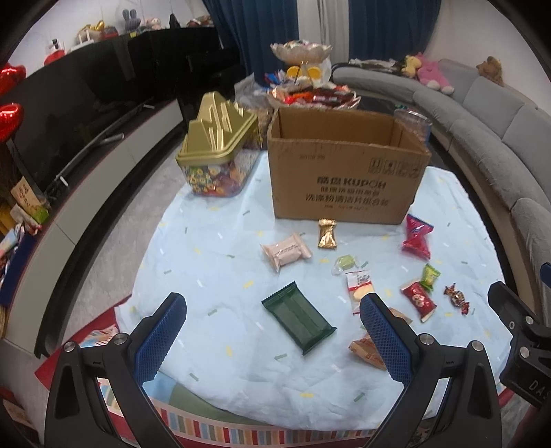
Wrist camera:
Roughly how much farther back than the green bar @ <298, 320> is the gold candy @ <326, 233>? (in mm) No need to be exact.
81mm
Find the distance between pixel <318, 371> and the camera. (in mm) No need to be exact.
214mm
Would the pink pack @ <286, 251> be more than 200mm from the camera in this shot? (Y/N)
Y
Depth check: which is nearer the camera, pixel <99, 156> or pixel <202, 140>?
Pixel <202, 140>
